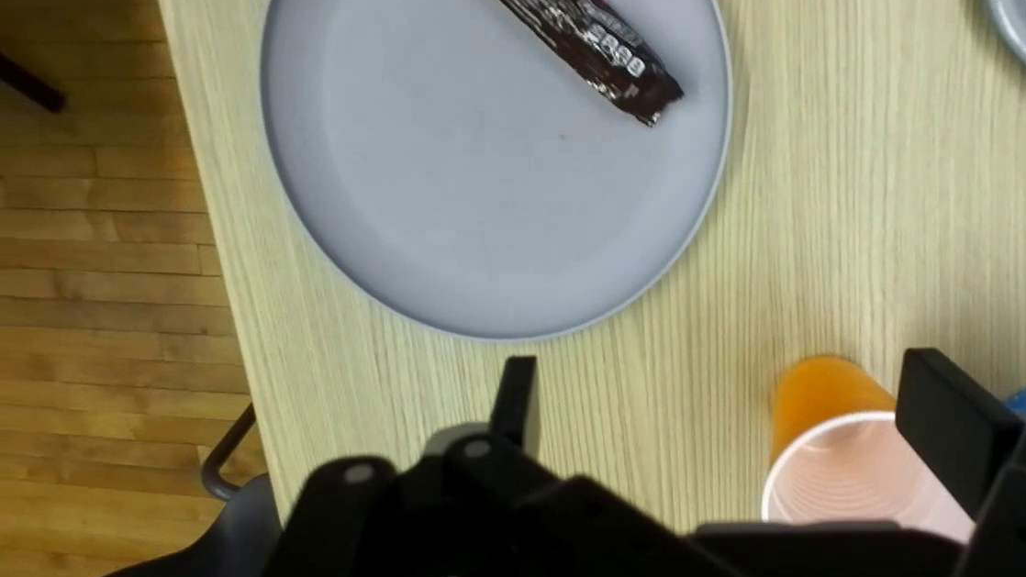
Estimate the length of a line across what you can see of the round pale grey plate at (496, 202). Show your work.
Actual size ≈ 25.9 cm
Edges: (274, 160), (723, 160)
Size in the image = 723 − 274 = 449 px
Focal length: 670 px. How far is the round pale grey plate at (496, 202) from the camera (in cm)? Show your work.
Distance from the camera = focal length × actual size ÷ size in the image = 670 × 25.9 ÷ 449 = 38.6 cm
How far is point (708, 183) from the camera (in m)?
0.369
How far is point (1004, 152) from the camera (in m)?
0.347
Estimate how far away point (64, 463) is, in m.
1.568
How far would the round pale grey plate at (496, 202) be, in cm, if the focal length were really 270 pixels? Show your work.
Distance from the camera = focal length × actual size ÷ size in the image = 270 × 25.9 ÷ 449 = 15.6 cm
